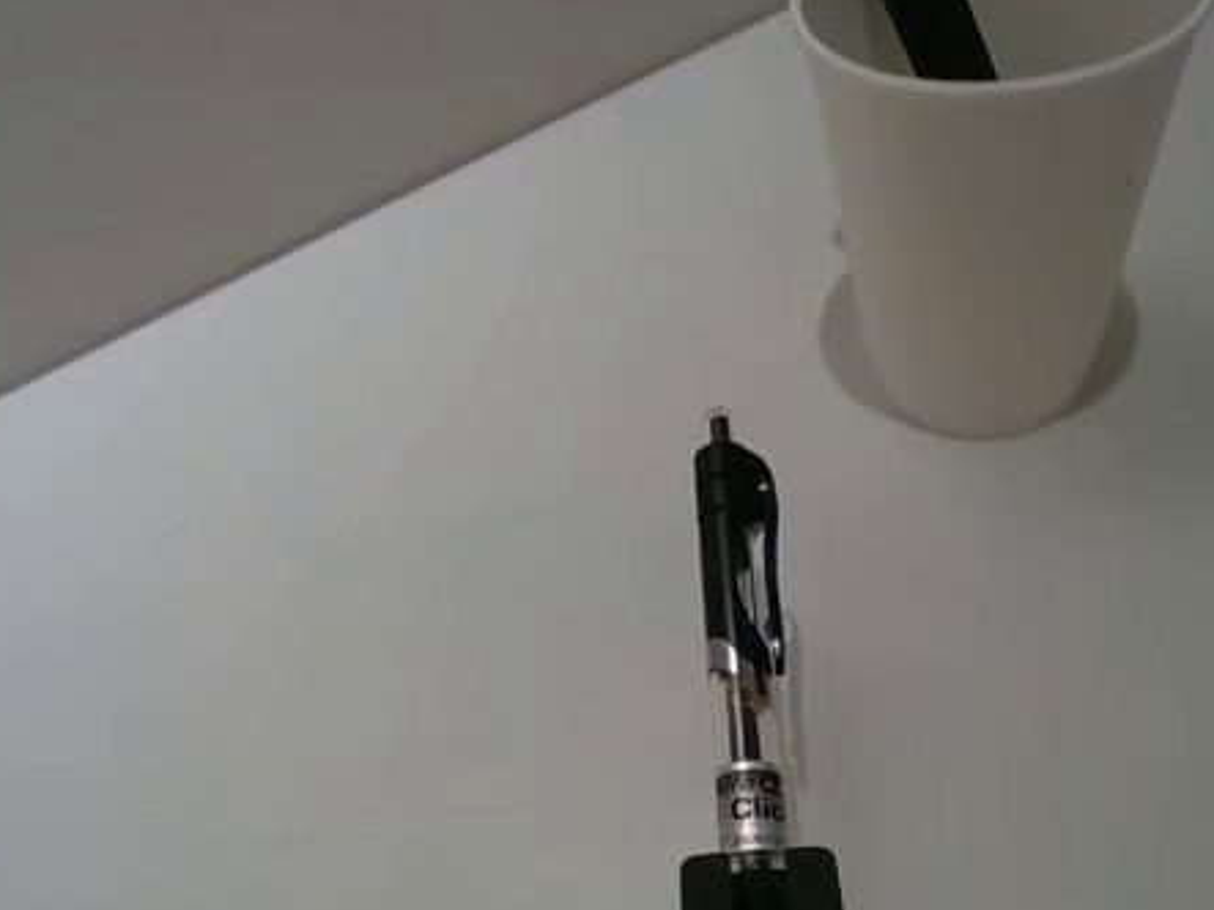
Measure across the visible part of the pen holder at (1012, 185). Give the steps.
Physical span ~ 7.8 cm
Opposite edges: (818, 92), (1140, 199)
Span in pixels = sqrt((1140 - 818)**2 + (199 - 92)**2) = 339 px
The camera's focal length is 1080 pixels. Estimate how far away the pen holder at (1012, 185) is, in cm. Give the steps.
Distance = focal length * physical span / span in pixels = 1080 * 7.8 / 339 = 24.8 cm
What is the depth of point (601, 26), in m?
0.434
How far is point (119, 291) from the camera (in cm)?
39.0
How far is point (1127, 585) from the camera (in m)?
0.264
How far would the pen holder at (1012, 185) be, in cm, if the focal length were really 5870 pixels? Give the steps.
Distance = focal length * physical span / span in pixels = 5870 * 7.8 / 339 = 135.1 cm
